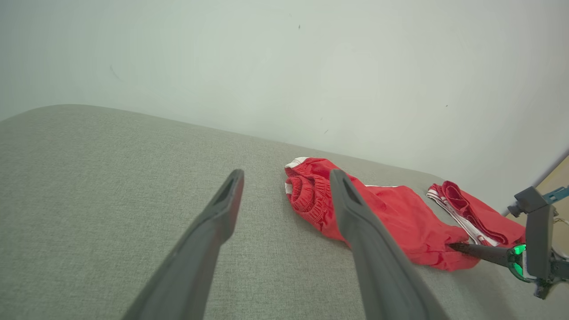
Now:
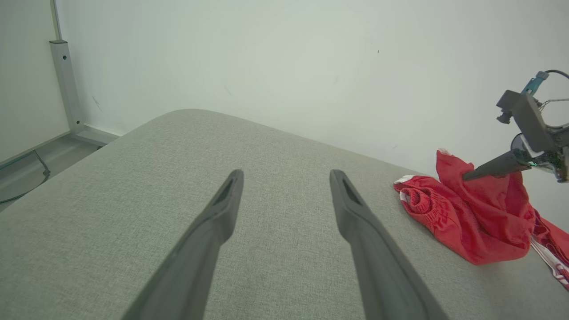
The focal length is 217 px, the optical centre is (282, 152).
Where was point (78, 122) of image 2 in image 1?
out of view
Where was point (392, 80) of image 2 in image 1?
[317, 61]
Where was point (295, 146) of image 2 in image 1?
[208, 145]
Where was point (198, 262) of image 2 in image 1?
on the gripper
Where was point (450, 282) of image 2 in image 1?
hidden
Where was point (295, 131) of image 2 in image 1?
[217, 123]
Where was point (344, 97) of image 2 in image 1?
[268, 81]
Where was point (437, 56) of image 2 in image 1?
[359, 34]
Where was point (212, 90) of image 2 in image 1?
[97, 78]
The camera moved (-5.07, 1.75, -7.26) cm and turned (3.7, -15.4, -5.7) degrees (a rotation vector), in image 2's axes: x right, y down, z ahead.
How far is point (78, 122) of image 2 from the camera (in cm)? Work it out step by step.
Match in image 1: out of view, so can't triangulate
Estimated depth ≈ 73.5 cm
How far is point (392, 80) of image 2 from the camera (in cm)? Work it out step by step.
Match in image 1: (317, 61)
Lens distortion: small
Without the rotation = (317, 61) rotated by (-3.7, 15.4, 5.7) degrees = (388, 77)
Disparity in x = 388 - 392 = -4 px, too small to triangulate
Estimated depth ≈ 59.2 cm
